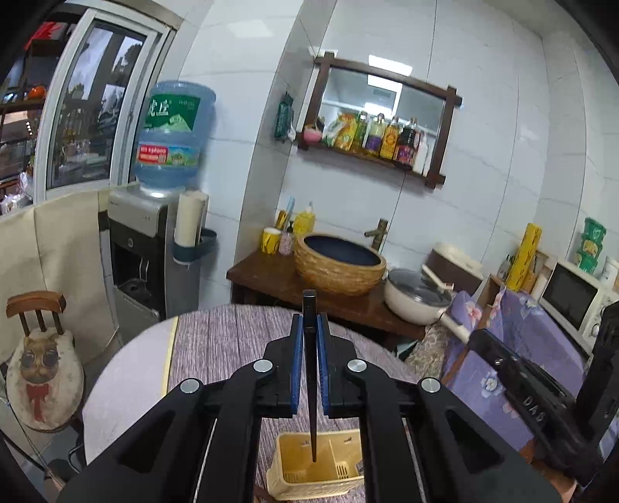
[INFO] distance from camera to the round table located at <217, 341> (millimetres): 522
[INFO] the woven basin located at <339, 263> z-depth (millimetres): 814
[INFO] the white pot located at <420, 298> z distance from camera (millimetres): 755
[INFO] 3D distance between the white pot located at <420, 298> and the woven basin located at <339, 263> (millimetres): 311
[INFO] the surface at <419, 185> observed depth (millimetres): 1059
